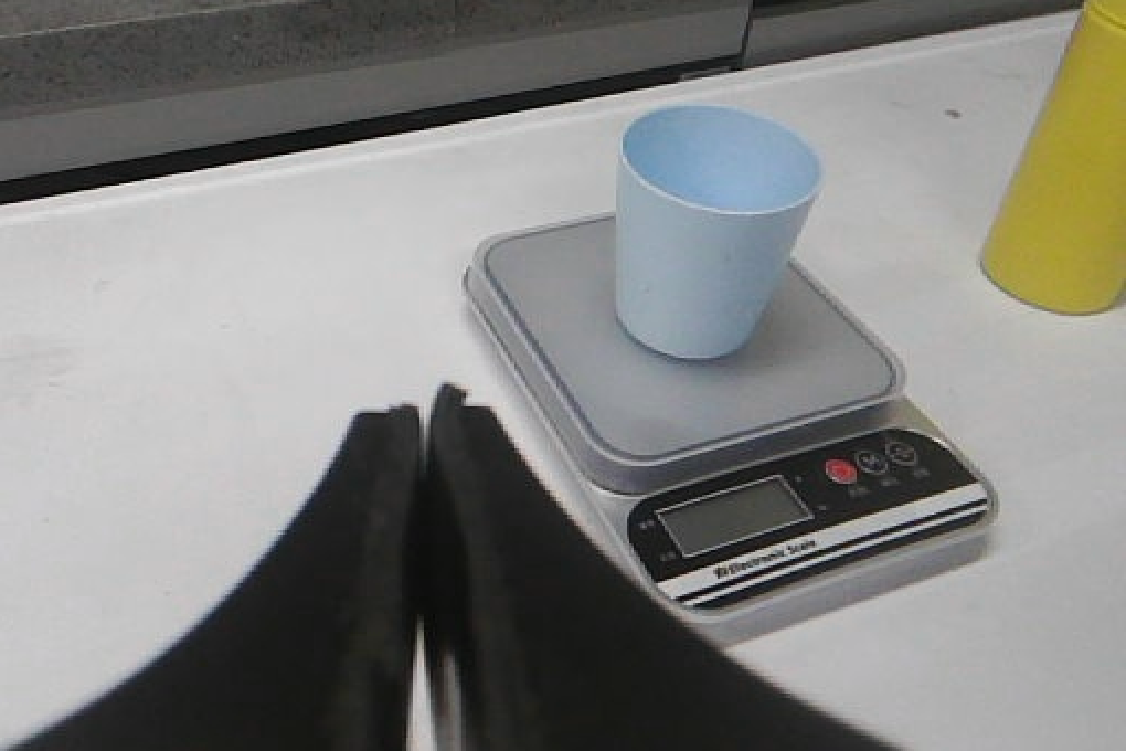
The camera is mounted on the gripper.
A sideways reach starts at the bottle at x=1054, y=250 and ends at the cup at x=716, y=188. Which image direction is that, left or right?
Left.
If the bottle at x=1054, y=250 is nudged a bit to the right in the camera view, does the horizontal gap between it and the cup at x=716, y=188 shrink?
No.
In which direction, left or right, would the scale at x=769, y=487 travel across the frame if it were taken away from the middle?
Right.
